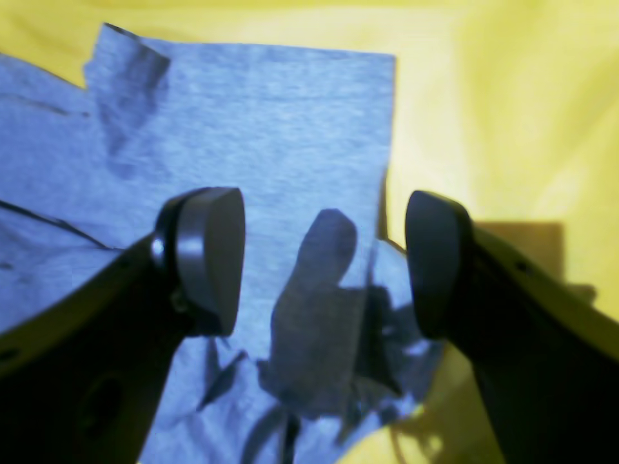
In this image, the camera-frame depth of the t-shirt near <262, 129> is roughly 0.206 m.
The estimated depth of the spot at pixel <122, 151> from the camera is 0.228 m.
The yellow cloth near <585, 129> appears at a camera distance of 0.172 m.
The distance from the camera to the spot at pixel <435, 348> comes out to 0.203 m.
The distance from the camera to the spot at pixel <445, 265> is 0.086 m.
